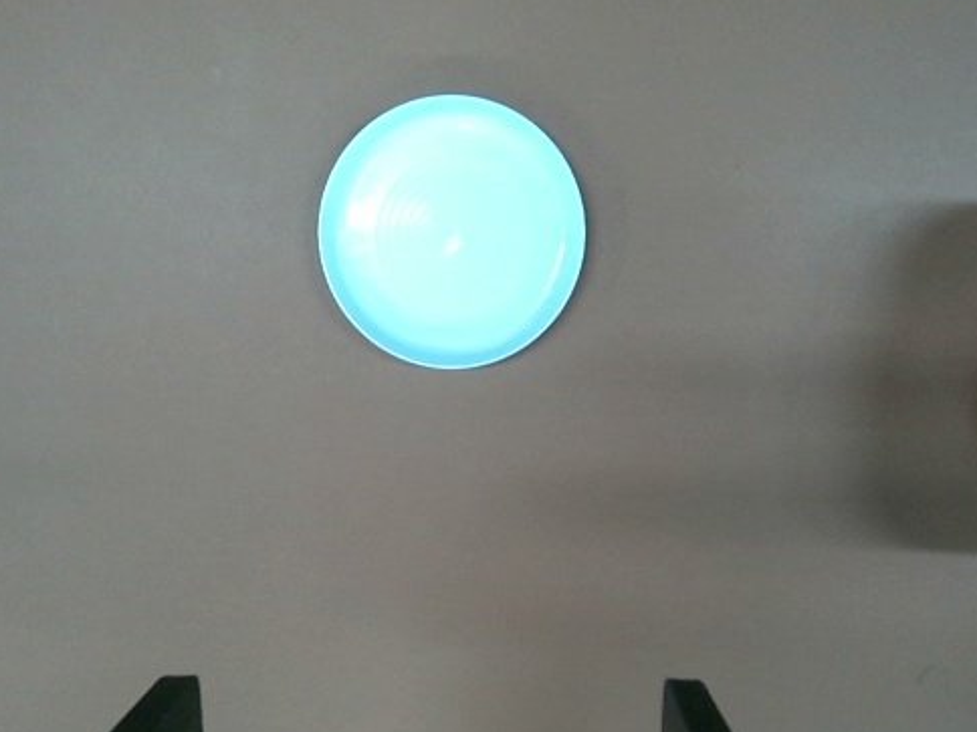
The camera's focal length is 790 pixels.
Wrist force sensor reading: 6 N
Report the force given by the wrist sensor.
The wrist sensor reads 6 N.
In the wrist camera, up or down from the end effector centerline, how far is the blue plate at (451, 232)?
Up by 0.166 metres.
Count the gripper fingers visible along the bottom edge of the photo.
There are two gripper fingers visible.
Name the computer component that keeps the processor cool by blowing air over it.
A cooling fan
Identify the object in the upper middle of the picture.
A light blue plate
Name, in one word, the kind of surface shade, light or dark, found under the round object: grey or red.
Grey
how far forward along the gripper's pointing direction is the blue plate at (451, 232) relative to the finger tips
0.408 metres.
